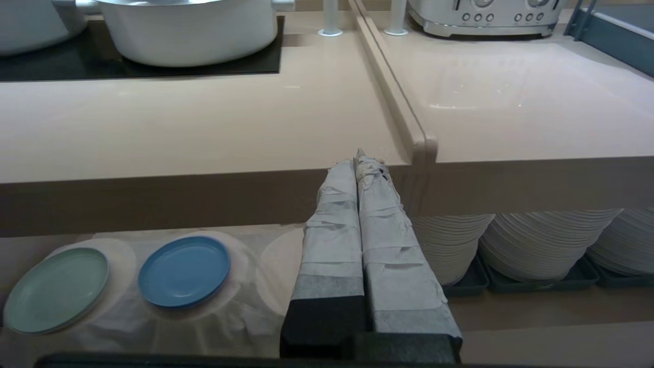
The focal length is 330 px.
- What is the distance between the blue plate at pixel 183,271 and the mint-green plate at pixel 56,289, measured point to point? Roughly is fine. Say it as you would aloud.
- Twenty-seven centimetres.
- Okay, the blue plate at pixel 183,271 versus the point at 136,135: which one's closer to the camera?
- The point at 136,135.
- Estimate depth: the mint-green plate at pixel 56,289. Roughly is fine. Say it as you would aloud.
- Seventy-one centimetres.
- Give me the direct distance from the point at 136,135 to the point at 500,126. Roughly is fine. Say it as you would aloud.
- Forty-eight centimetres.
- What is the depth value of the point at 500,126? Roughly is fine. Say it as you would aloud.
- Forty-four centimetres.
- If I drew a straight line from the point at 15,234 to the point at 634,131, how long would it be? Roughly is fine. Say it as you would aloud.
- Eighty-one centimetres.
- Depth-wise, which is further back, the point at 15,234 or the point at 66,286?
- The point at 66,286.
